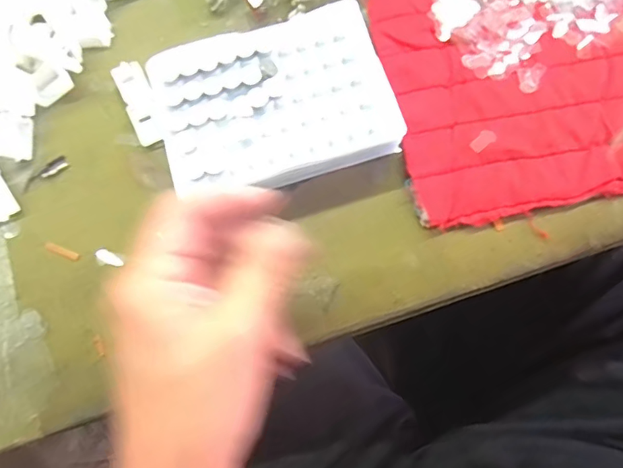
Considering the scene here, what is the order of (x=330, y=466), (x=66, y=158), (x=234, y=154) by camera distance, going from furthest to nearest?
(x=330, y=466) > (x=66, y=158) > (x=234, y=154)

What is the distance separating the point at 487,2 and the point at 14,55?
308 millimetres

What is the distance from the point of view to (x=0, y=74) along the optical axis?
0.314 metres

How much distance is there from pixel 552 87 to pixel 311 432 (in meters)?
0.279

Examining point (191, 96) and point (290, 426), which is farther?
point (290, 426)

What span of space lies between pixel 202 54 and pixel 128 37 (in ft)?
0.272

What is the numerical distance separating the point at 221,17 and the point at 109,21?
76mm

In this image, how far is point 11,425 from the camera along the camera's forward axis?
10.67 inches

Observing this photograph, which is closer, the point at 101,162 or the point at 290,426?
the point at 101,162

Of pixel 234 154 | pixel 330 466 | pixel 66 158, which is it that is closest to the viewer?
pixel 234 154

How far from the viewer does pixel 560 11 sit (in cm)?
31.9

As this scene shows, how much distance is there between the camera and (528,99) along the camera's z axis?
0.306 meters

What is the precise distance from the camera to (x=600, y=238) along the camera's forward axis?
28.8cm

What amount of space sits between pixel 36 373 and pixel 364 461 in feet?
0.732

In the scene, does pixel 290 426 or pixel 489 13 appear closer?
pixel 489 13

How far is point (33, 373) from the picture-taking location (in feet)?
0.921

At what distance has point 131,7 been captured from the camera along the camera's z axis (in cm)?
34.2

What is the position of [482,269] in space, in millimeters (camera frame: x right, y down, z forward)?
(97, 20, 288)

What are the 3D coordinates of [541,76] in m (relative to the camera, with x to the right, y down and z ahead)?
(0.142, -0.097, 0.308)

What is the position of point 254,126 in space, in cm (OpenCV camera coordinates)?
(-3.2, -6.1, 28.0)

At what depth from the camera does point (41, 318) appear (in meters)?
0.288

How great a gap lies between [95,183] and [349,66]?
0.172 metres

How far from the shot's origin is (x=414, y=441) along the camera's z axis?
1.370 feet
